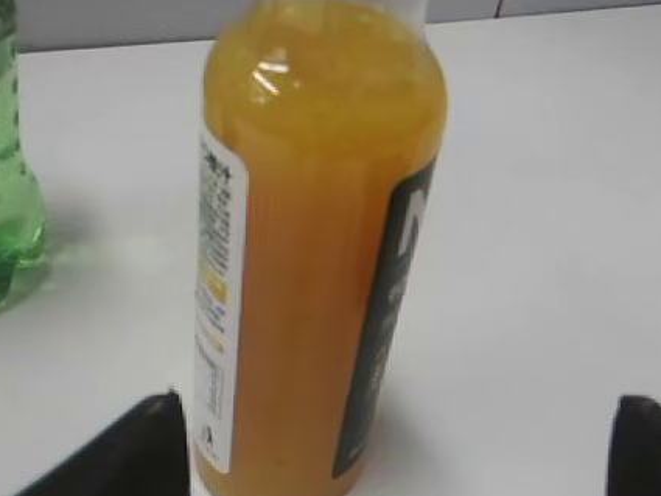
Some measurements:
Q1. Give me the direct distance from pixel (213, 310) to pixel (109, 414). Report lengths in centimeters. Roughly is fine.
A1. Roughly 8cm in a straight line.

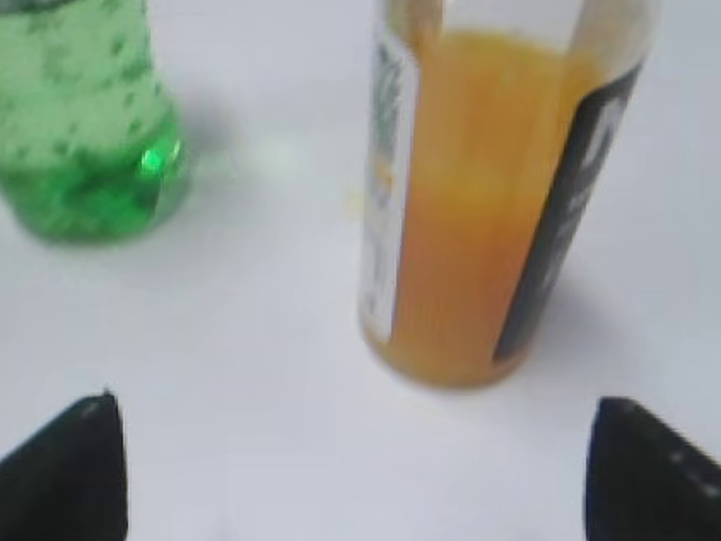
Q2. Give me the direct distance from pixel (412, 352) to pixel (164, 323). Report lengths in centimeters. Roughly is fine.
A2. Roughly 8cm in a straight line.

